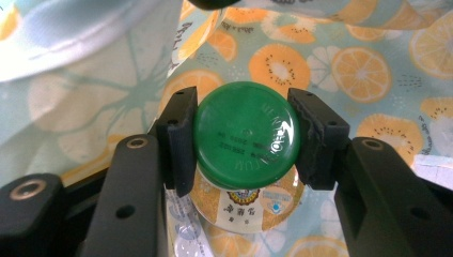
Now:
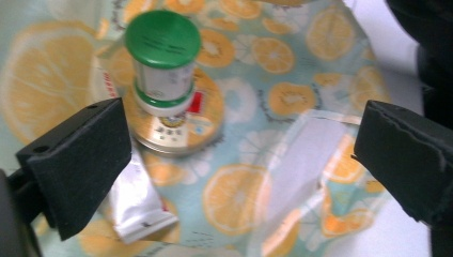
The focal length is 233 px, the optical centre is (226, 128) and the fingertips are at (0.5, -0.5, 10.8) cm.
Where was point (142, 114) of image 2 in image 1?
[208, 187]
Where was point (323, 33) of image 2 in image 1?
[441, 40]
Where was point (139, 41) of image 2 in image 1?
[213, 141]
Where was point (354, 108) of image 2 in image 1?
out of view
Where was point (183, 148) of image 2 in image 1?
[256, 230]
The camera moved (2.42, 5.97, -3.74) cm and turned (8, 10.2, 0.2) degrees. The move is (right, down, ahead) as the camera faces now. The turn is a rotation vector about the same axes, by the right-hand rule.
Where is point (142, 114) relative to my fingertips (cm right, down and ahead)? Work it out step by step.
Match in image 1: (208, 187)
Lens distortion: small
With the camera's turn undone = (208, 187) rotated by (-8, -10.2, -0.2) degrees = (164, 226)
Shift in y = 226 − 114 = 112 px
Pixels from centre = 226 − 128 = 98 px
Depth = (focal length × move down − pixels from centre × move ahead) ÷ shift = (233 × 5.97 − 98 × (-3.74)) ÷ 112 = (1391.01 − (-366.52)) ÷ 112 = 1757.53 ÷ 112 = 15.7 cm
Right of the camera = (x − centre x) × depth ÷ focal length = (142 − 226) × 15.7 ÷ 233 = -5.7 cm
Down from the camera = (y − centre y) × depth ÷ focal length = (114 − 128) × 15.7 ÷ 233 = -0.9 cm
From the fingertips = (right, down, depth) − fingertips = (-5.7, -0.9, 15.7) − (0.5, -0.5, 10.8) = (-6.2, -0.4, 4.9) cm
If I closed now, would that point be between the fingertips? no
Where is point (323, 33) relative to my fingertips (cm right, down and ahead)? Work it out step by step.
Match in image 1: (441, 40)
Lens distortion: small
With the camera's turn undone = (441, 40) rotated by (-8, -10.2, -0.2) degrees = (368, 84)
Shift in y = 84 − 33 = 51 px
Pixels from centre = 84 − 128 = -44 px
Depth = (focal length × move down − pixels from centre × move ahead) ÷ shift = (233 × 5.97 − (-44) × (-3.74)) ÷ 51 = (1391.01 − 164.56) ÷ 51 = 1226.45 ÷ 51 = 24.0 cm
Right of the camera = (x − centre x) × depth ÷ focal length = (323 − 226) × 24.0 ÷ 233 = 10.0 cm
Down from the camera = (y − centre y) × depth ÷ focal length = (33 − 128) × 24.0 ÷ 233 = -9.8 cm
From the fingertips = (right, down, depth) − fingertips = (10.0, -9.8, 24.0) − (0.5, -0.5, 10.8) = (9.5, -9.3, 13.2) cm
If I closed now, would that point be between the fingertips? no
